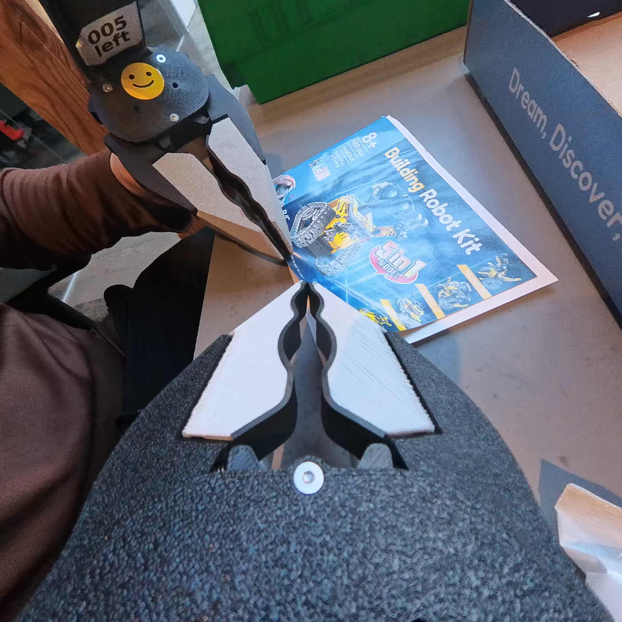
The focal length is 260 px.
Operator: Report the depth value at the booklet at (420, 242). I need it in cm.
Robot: 17.3
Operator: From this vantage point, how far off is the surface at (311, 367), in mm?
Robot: 167
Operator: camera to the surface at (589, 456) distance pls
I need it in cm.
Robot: 10.9
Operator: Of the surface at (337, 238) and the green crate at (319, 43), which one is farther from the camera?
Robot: green crate at (319, 43)
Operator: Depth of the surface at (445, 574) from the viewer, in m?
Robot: 0.040
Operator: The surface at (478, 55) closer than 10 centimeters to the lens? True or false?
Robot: False.
